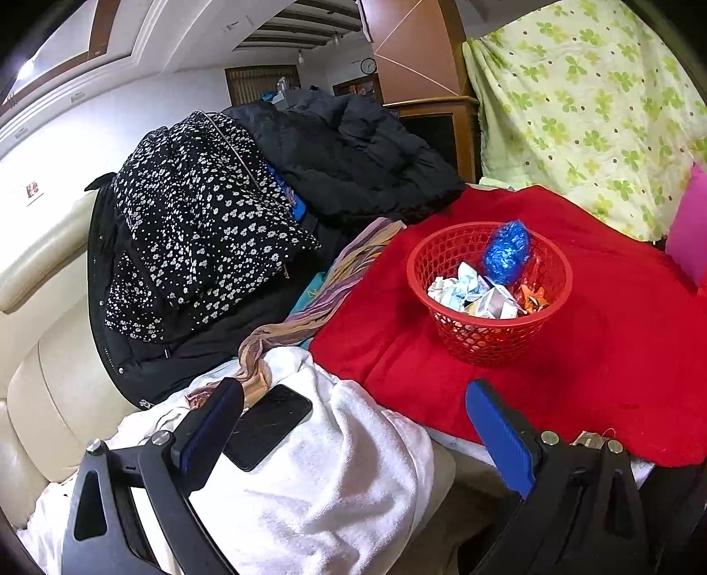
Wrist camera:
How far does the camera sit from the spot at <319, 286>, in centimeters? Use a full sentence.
The spot at <319, 286> sits 52.8 cm from the camera.
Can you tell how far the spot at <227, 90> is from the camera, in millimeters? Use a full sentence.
Measured from the camera, the spot at <227, 90> is 2985 mm away.
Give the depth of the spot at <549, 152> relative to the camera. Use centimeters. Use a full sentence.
The spot at <549, 152> is at a depth of 73.6 cm.
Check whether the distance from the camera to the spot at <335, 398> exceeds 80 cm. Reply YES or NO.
NO
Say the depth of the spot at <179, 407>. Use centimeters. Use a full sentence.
Relative to the camera, the spot at <179, 407> sits at a depth of 35.6 cm.
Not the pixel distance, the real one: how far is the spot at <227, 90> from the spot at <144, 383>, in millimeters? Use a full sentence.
The spot at <227, 90> and the spot at <144, 383> sit about 4703 mm from each other.
